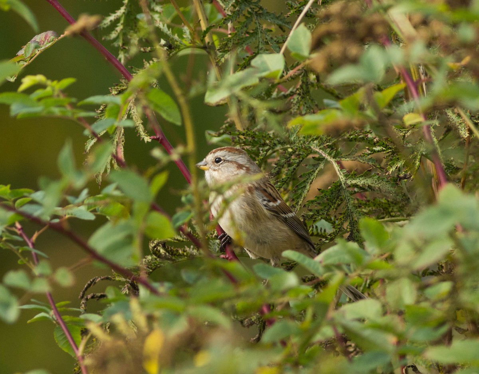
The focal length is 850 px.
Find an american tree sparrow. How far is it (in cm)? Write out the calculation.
Location: (255, 210)
Endpoints: (206, 155), (353, 299)
Apparent size = √((353 − 206)² + (299 − 155)²) = 206 px
Real size ≈ 13.2 cm
Distance from the camera = focal length × real size / apparent size = 850 × 13.2 / 206 = 54.5 cm
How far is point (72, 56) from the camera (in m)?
0.697
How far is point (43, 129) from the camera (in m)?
0.713
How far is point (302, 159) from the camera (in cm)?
40.3
